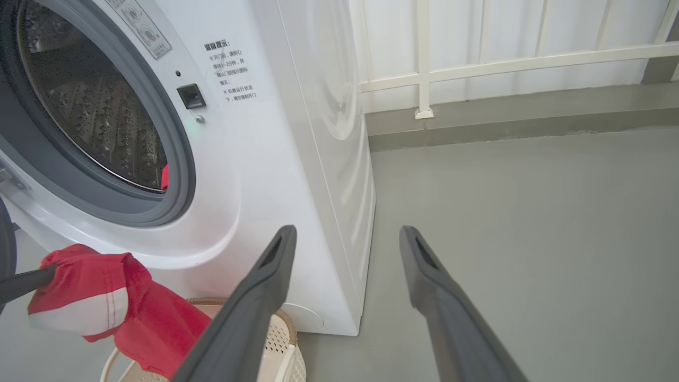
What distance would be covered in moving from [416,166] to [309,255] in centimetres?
65.3

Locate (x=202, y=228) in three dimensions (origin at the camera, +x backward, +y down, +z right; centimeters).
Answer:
(-36.9, 5.6, -19.3)

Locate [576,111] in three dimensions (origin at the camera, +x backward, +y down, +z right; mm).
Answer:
(-885, -279, 844)

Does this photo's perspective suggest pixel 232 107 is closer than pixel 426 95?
Yes

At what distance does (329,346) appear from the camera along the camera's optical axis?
46.9 cm

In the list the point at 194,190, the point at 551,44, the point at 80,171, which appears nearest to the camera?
the point at 194,190

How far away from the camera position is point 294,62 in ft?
0.78

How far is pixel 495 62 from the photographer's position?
0.89m

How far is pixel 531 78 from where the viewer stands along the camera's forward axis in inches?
39.39

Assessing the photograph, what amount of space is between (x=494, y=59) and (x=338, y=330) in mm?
1039

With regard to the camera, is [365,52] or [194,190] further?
[365,52]

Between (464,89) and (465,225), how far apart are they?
68.2 cm

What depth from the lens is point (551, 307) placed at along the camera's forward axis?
442 mm

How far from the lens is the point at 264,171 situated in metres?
0.26

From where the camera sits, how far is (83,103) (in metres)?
0.46

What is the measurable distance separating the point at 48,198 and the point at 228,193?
0.34m

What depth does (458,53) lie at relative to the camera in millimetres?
939
